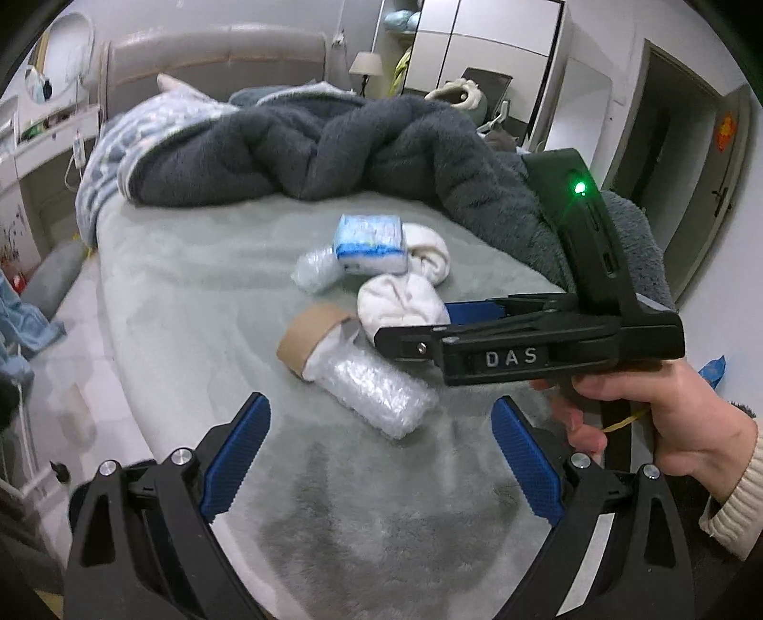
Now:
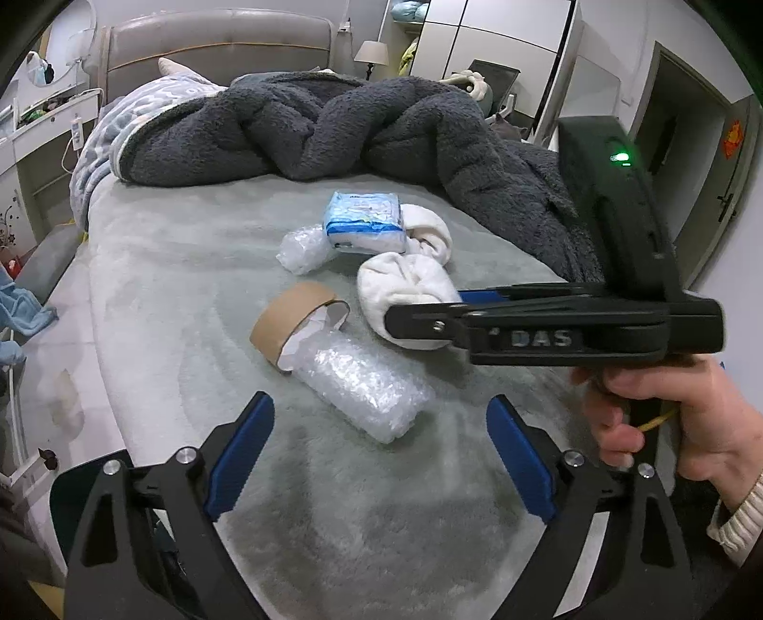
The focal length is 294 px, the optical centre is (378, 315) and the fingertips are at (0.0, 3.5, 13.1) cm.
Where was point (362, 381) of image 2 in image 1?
[377, 386]
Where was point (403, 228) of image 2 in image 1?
[405, 249]
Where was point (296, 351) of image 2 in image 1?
[317, 363]
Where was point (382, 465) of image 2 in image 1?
[395, 459]
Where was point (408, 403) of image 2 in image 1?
[416, 403]
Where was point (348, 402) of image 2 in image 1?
[365, 404]
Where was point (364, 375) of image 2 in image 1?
[378, 381]
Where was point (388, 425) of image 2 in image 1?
[400, 422]
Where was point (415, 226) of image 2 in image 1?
[415, 245]
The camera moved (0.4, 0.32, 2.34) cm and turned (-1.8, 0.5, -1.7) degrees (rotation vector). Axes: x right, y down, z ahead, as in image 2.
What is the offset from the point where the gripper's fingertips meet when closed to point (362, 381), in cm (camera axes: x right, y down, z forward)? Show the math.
In image 1: (377, 386)
Lens distortion: small
With the camera's turn undone = (377, 386) rotated by (1.8, -0.5, 1.7) degrees = (372, 376)
Disparity in x = 372 - 362 = 10 px
Pixels from centre = 372 - 378 = -6 px
Depth = (focal length * move right - pixels from centre * move ahead) / disparity = (294 * 0.4 - (-6) * 2.34) / 10 = (117.6 - (-14.04)) / 10 = 131.64 / 10 = 13.2 cm
Right of the camera = (x - centre x) * depth / focal length = (362 - 378) * 13.2 / 294 = -0.7 cm
Down from the camera = (y - centre y) * depth / focal length = (381 - 315) * 13.2 / 294 = 3.0 cm
Offset = (right, down, depth) - fingertips = (-0.7, 3.0, 13.2) - (0.0, 3.5, 13.1) = (-0.7, -0.5, 0.1) cm
Would closing now pinch that exact spot? yes
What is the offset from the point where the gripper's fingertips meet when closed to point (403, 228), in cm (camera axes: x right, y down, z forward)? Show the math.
In image 1: (405, 249)
Lens distortion: too large to triangulate
Depth by eye ≈ 20.8 cm
Right of the camera ≈ 1.8 cm
Down from the camera ≈ -6.4 cm
Offset = (right, down, depth) - fingertips = (1.8, -6.4, 20.8) - (0.0, 3.5, 13.1) = (1.8, -9.9, 7.7) cm
Would closing now pinch that exact spot? no
